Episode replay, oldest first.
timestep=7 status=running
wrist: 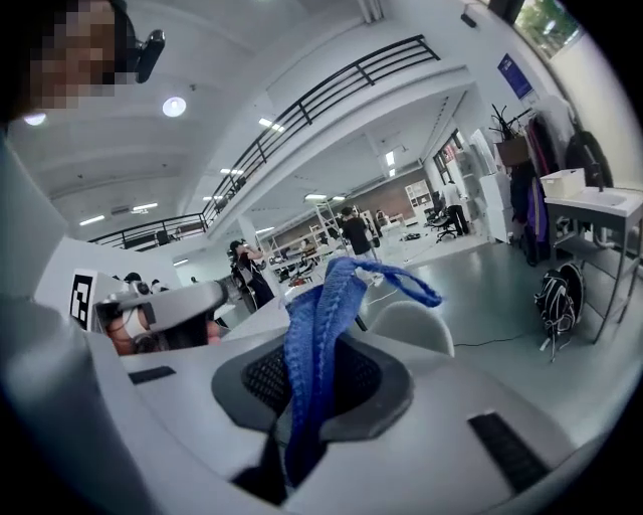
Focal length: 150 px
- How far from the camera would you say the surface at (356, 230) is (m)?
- About 2.86 m
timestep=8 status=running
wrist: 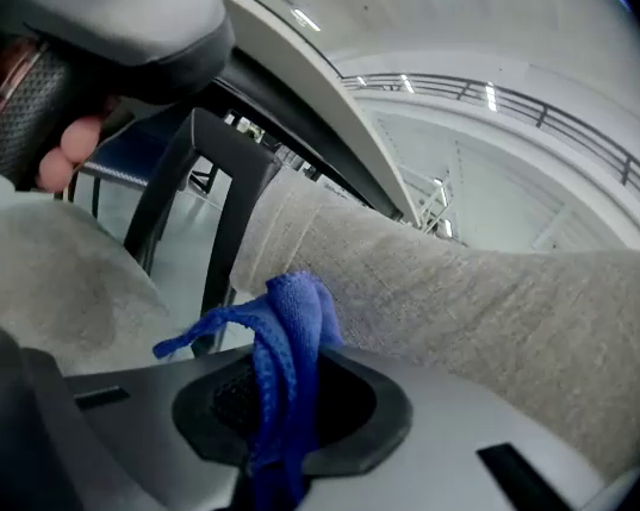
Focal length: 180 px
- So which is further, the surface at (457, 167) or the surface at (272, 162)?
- The surface at (457, 167)
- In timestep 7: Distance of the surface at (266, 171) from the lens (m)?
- About 2.71 m
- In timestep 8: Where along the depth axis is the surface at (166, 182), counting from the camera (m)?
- About 0.15 m
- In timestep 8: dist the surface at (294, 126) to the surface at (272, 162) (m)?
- About 0.17 m
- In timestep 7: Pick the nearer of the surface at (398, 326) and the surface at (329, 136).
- The surface at (398, 326)
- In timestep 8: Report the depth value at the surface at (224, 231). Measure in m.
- About 0.16 m
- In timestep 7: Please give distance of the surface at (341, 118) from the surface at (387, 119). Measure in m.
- About 0.71 m
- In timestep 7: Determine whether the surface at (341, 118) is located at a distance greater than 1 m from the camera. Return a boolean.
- True
